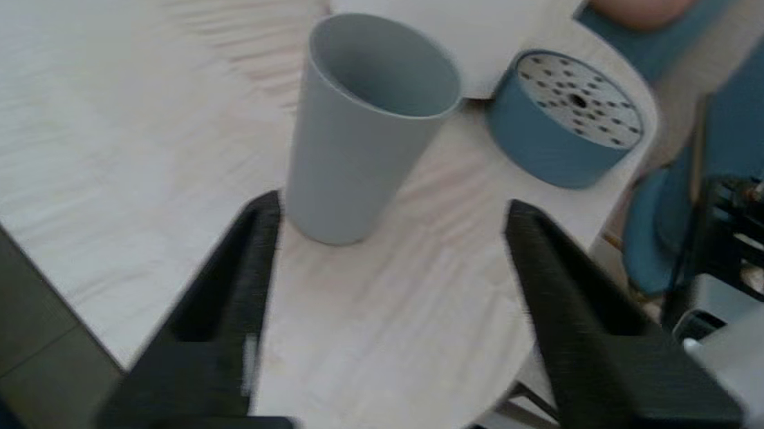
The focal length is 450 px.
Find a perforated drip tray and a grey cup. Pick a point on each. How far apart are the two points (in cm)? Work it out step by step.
Perforated drip tray: at (566, 118), depth ≈ 35.6 cm
Grey cup: at (362, 129), depth ≈ 20.9 cm
Offset in the image plane ≈ 17.0 cm
Depth offset = 35.6 - 20.9 = 14.7 cm
Straight-line distance = sqrt(offset in the image plane^2 + depth offset^2) = sqrt(17.0^2 + 14.7^2) = 22.5 cm
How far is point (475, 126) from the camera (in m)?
0.41
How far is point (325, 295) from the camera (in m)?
0.27
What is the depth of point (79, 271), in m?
0.24
